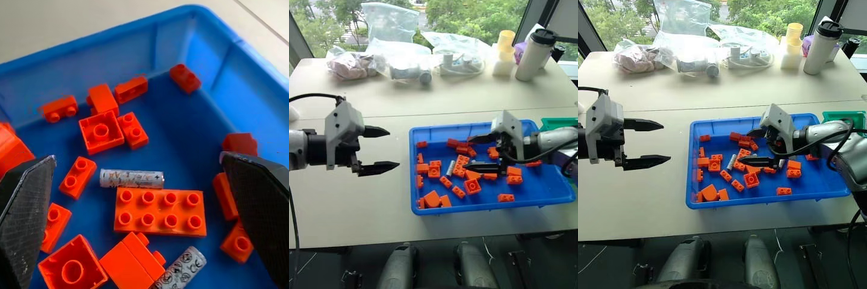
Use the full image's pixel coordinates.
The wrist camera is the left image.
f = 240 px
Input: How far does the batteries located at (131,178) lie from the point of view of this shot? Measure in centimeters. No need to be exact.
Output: 18 centimeters
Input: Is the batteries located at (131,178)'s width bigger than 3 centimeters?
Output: No
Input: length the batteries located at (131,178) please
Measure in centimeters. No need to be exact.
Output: 5 centimeters
